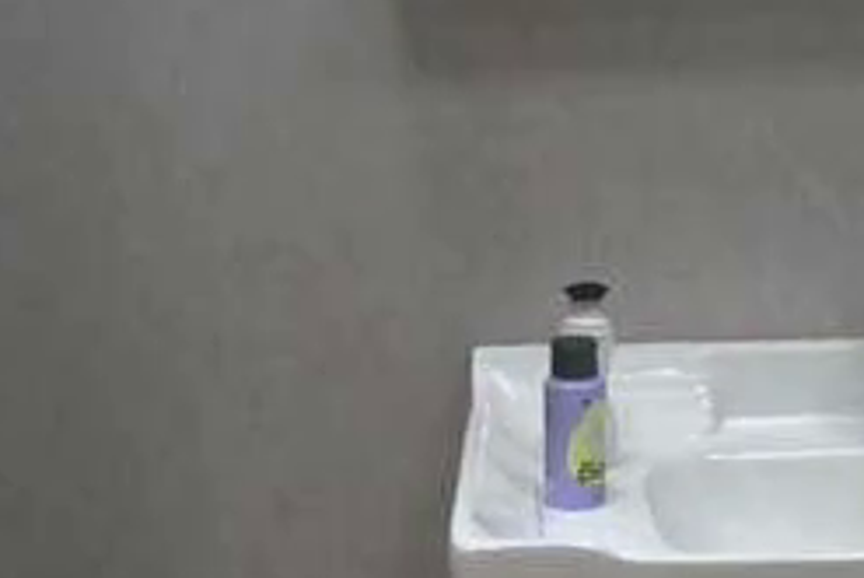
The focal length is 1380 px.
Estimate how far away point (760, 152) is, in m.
1.099
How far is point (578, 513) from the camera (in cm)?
90.6
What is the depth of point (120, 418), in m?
1.115
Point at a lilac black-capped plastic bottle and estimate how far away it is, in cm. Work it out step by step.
Position in the image: (571, 383)
Opposite edges: (575, 338), (575, 509)
Apparent size = 509 - 338 = 171 px
True size ~ 11.3 cm
Depth = focal length * true size / apparent size = 1380 * 11.3 / 171 = 91.2 cm
